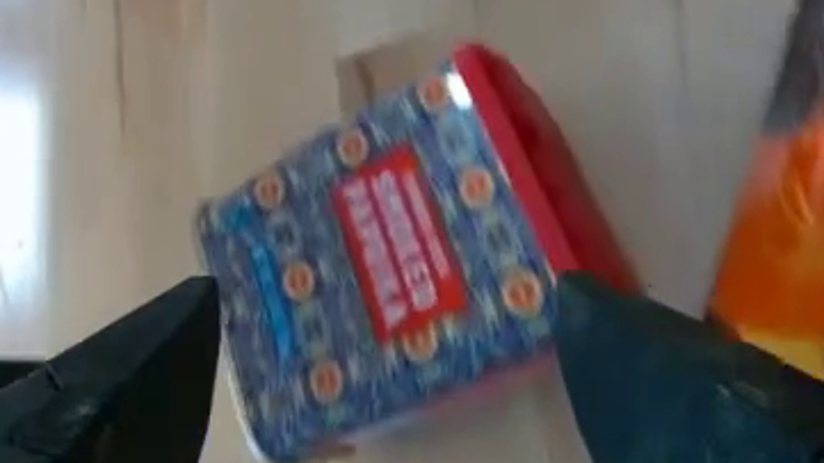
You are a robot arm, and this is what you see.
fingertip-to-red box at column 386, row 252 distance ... 39 millimetres.
